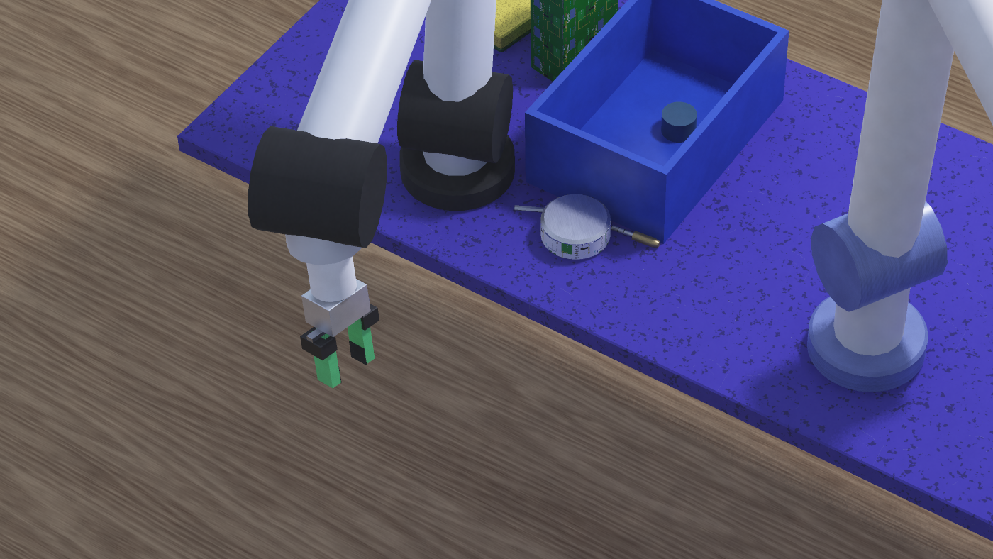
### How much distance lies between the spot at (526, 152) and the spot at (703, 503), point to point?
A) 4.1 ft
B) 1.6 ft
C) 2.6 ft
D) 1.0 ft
C

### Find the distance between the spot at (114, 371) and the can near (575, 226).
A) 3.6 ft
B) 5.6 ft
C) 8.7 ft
A

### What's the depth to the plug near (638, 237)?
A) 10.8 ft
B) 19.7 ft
A

